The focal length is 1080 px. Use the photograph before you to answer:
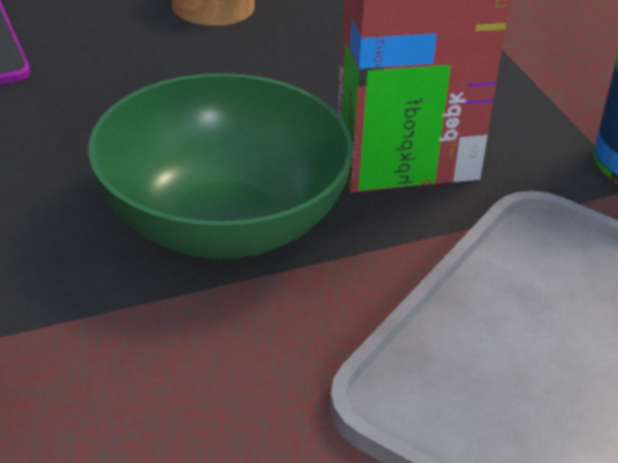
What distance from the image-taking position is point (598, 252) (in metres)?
0.615

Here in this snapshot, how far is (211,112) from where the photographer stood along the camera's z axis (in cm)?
66.1

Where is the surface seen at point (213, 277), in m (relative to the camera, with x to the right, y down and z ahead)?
(-0.051, 0.025, 0.593)

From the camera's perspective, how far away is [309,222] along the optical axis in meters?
0.573

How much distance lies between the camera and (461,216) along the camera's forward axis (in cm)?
64.1

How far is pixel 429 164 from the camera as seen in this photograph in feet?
2.140

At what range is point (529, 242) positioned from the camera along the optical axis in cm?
61.9

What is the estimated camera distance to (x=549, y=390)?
53.1 cm

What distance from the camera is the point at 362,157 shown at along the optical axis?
0.639m

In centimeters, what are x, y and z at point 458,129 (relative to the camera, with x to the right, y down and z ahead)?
(9.0, -6.1, 64.0)

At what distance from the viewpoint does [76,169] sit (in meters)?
0.663
